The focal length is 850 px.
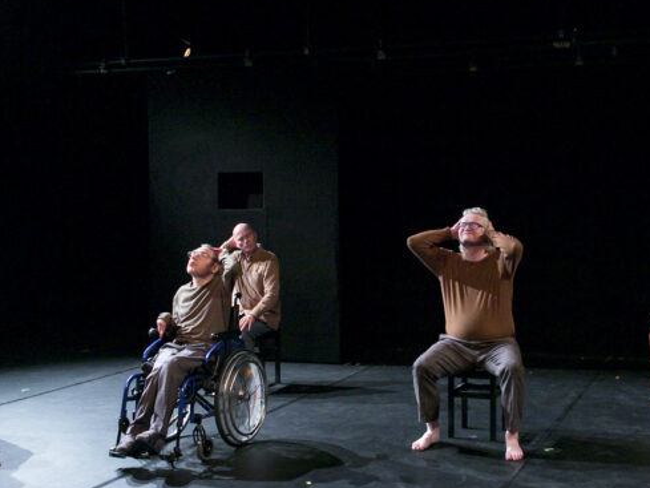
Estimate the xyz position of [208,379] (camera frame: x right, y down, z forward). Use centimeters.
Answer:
(-65, 77, 493)

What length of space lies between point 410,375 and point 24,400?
3.10 m

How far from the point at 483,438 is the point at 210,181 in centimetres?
449

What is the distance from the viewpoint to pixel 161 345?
5.04 meters

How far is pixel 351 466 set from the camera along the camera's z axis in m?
4.70

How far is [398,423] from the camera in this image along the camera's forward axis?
5696 millimetres

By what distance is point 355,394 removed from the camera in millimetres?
6740

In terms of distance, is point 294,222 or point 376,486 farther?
point 294,222

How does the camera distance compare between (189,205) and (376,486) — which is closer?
(376,486)

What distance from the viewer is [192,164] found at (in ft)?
29.0

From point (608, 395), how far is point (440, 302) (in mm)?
2476

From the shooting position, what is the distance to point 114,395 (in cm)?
684

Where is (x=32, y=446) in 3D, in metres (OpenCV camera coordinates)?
(-1.74, 1.22, 5.35)

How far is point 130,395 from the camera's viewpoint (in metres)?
5.05

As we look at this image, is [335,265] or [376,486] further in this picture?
[335,265]

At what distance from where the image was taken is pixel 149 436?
4723mm

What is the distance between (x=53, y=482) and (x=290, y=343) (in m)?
4.04

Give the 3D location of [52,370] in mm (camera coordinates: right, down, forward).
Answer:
(-2439, 1145, 8031)

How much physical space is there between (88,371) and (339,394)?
2501mm

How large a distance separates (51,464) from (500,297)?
8.91 ft

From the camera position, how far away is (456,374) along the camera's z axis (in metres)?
5.07
